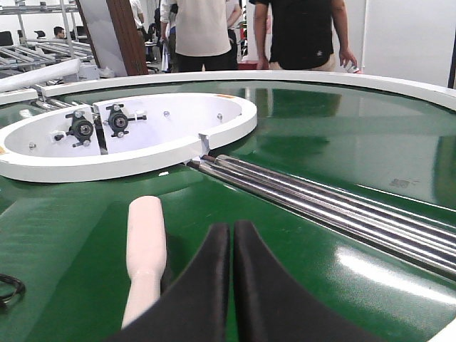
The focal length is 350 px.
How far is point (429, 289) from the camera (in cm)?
33.3
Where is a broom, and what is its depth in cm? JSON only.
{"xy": [146, 249], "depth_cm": 32.6}
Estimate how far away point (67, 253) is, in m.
0.43
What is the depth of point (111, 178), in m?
0.63
